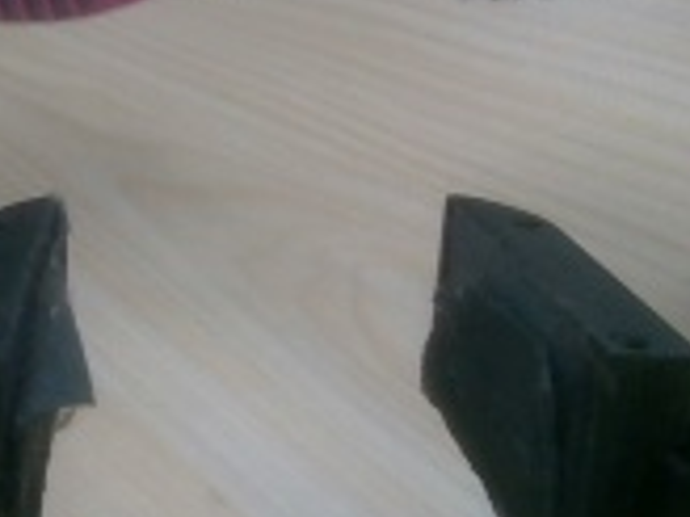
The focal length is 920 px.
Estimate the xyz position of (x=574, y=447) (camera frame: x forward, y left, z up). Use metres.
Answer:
(0.078, -0.017, -0.015)

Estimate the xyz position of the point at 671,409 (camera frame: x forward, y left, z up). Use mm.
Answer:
(75, -24, -11)

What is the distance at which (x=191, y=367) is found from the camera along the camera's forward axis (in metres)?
0.227

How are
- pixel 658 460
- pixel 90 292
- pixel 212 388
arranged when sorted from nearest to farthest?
pixel 658 460, pixel 212 388, pixel 90 292

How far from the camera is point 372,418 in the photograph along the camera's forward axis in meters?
0.211

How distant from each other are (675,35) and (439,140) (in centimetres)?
8.2

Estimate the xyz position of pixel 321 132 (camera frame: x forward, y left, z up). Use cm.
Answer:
(28.9, 0.8, 4.0)

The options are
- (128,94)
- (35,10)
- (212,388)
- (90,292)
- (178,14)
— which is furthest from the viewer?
(178,14)

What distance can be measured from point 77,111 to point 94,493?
0.523 ft

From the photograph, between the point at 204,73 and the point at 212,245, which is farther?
the point at 204,73

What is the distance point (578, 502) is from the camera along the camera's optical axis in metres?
0.078

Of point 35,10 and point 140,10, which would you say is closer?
point 35,10

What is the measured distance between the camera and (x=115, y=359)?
0.232 metres

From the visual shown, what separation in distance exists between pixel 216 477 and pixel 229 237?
0.077 metres

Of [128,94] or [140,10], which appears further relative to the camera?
[140,10]

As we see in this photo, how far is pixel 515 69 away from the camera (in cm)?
29.9

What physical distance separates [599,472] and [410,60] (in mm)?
247

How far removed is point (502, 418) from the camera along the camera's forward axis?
8.7 cm

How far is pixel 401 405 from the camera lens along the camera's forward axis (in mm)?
213

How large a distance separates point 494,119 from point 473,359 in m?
0.201

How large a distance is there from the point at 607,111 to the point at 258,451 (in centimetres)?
14.4

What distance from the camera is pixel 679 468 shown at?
2.97 inches

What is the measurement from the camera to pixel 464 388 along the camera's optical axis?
93 millimetres
